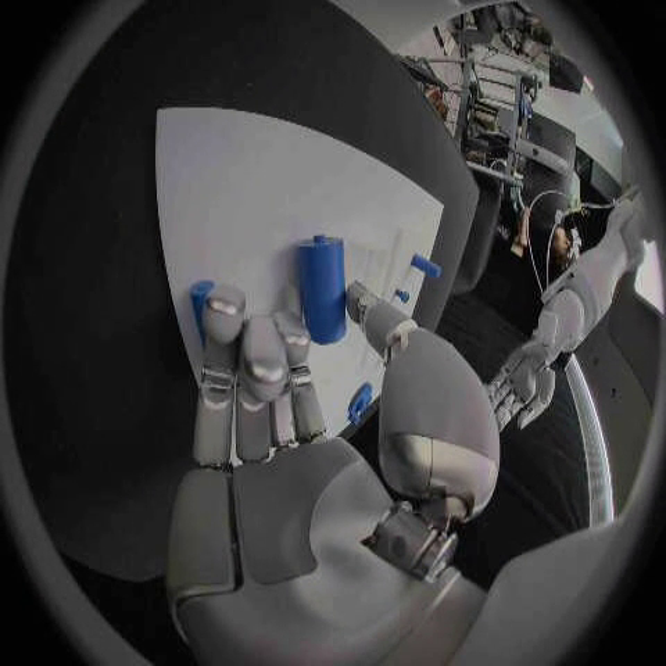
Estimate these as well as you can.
### Distance of the point at [450, 242] from the lens (millimeters)? No need to be exact.
389 mm.

### Which is at less depth: the point at [325, 355] or the point at [199, 347]?
The point at [199, 347].

### quick q: the point at [300, 178] under 240 mm from the cam?
Yes.

### Distance between the point at [486, 301] and the point at [325, 355] please
(Unit: millimeters) No need to be exact.
3337 mm.

